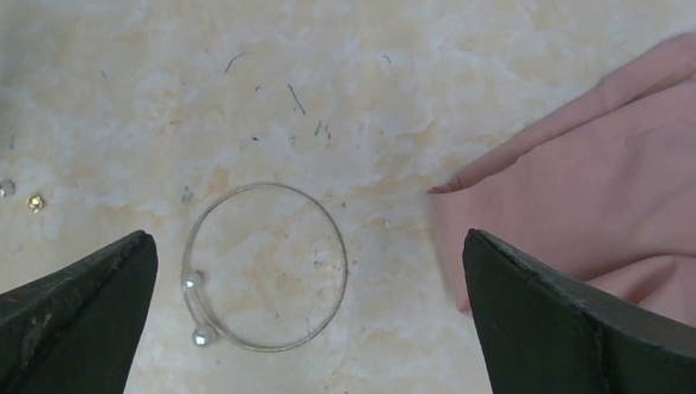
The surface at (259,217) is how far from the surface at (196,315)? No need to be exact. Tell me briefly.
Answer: As the crow flies, the surface at (196,315) to the surface at (259,217) is 0.08 metres.
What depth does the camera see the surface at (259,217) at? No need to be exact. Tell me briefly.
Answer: The surface at (259,217) lies at roughly 0.34 metres from the camera.
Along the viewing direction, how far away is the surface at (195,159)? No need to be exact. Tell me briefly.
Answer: Looking through the camera, the surface at (195,159) is about 0.36 metres away.
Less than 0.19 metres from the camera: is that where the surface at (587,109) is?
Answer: no
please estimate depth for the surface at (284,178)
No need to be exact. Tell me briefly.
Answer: The surface at (284,178) appears at a camera distance of 0.34 metres.
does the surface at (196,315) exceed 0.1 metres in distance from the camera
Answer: yes
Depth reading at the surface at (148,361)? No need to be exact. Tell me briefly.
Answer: In camera coordinates, the surface at (148,361) has a depth of 0.35 metres.
